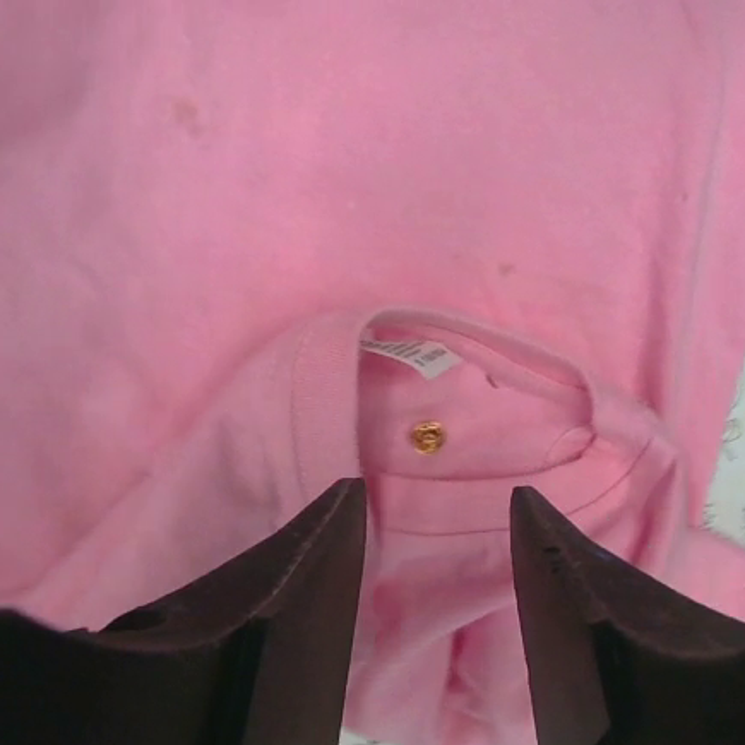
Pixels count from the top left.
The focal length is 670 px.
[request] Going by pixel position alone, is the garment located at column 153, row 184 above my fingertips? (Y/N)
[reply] Y.
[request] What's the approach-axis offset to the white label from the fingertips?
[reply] 5.3 centimetres.
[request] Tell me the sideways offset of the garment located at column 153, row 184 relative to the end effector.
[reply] Left 7.9 centimetres.
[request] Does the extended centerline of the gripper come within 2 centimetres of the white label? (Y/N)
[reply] Y.
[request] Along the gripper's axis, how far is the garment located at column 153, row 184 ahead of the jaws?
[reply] 8.6 centimetres.
